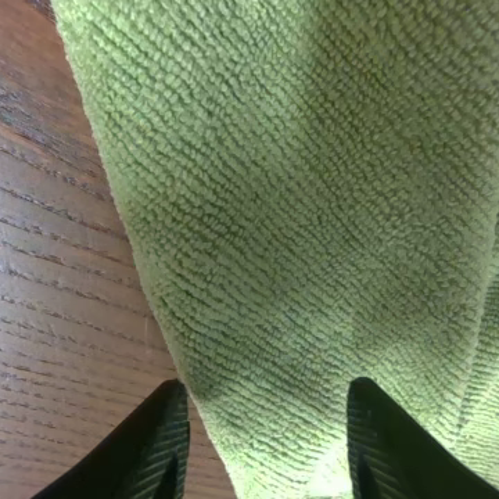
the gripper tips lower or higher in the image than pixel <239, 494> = Higher
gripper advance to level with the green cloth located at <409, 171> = 0.8 in
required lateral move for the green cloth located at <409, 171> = Right
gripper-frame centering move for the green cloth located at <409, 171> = Right: 1.2 in, up: 1.8 in
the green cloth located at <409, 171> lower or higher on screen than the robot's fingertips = Higher
